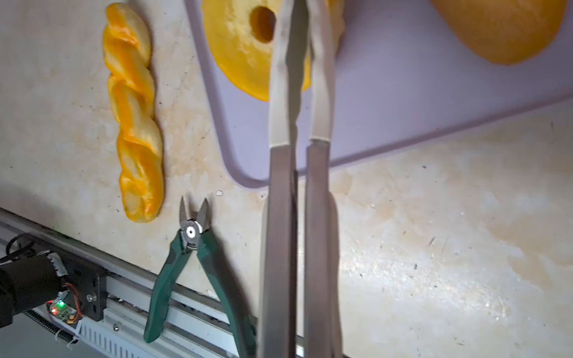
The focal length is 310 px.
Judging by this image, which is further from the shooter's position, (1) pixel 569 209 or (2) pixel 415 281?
(2) pixel 415 281

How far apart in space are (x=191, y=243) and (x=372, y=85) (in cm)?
21.6

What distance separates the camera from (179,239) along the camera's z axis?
0.30 metres

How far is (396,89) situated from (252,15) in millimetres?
106

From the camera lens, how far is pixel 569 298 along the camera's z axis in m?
0.18

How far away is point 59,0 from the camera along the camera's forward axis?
1.260 feet

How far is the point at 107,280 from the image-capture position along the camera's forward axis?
0.39 metres

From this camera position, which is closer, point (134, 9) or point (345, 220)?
point (345, 220)

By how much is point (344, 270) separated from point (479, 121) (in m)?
0.14

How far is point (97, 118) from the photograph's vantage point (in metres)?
0.37

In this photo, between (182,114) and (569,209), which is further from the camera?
(182,114)

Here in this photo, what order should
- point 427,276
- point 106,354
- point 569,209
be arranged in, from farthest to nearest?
point 106,354 > point 427,276 > point 569,209

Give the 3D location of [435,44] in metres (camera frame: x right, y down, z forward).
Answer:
(0.097, -0.081, 0.204)

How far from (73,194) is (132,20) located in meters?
0.23

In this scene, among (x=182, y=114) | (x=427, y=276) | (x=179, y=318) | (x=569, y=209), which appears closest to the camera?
(x=569, y=209)

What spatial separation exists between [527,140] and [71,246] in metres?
0.52

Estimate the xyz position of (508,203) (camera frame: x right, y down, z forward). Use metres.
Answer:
(0.142, 0.015, 0.192)

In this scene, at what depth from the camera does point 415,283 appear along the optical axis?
0.22 meters

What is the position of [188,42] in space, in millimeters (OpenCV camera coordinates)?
(-91, -119, 301)

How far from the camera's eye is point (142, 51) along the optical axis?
0.31 m

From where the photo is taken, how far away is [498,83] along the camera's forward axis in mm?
190

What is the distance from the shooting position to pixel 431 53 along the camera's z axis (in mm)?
205

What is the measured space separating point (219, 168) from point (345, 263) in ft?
0.47
